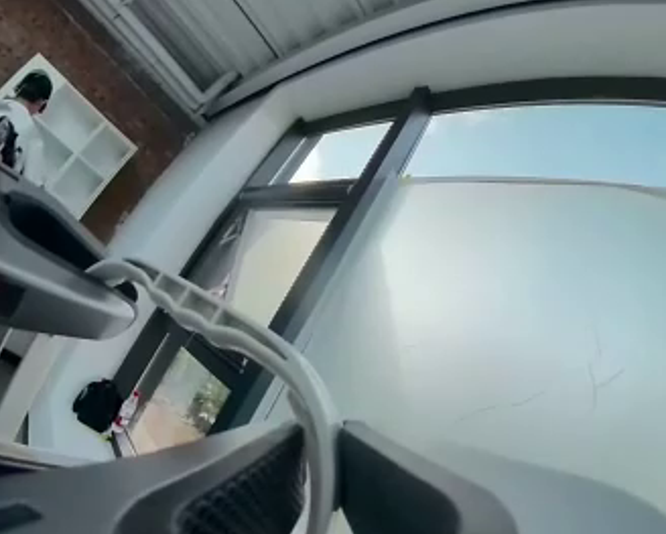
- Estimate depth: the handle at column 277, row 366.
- Roughly 4.1 inches.
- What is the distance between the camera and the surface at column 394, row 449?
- Roughly 3.1 inches.
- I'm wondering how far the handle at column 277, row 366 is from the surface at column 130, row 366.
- Roughly 65.2 inches.
